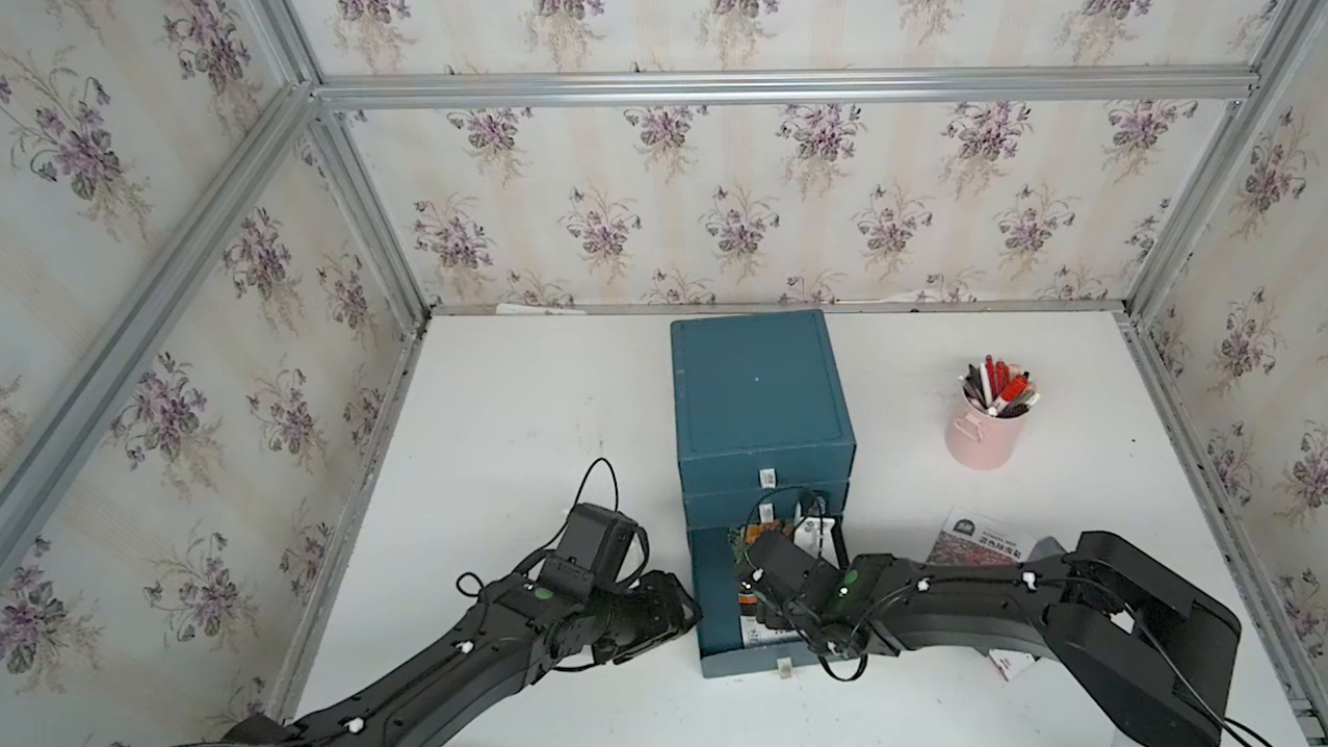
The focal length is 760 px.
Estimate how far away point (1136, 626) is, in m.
0.517
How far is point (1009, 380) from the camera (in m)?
0.982
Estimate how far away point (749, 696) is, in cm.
86.9
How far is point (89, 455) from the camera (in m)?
0.613
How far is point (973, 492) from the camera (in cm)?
101.8
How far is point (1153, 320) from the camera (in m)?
1.259
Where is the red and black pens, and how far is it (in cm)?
(990, 384), 100.1 cm
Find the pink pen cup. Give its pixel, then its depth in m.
(982, 440), 0.973 m
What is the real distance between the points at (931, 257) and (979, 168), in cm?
16.6
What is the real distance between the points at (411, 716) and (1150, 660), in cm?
46.2
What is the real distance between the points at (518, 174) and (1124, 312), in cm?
98.1
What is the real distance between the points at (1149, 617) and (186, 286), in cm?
86.3
